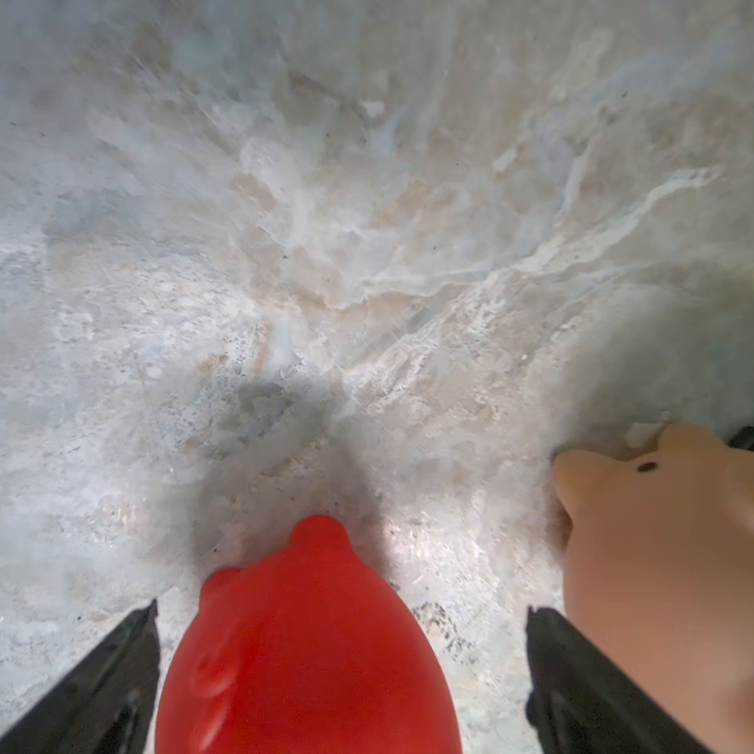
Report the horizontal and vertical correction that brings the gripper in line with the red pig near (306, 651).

left by 1.0 cm, down by 4.0 cm

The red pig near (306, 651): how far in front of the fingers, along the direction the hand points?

approx. 1.9 cm

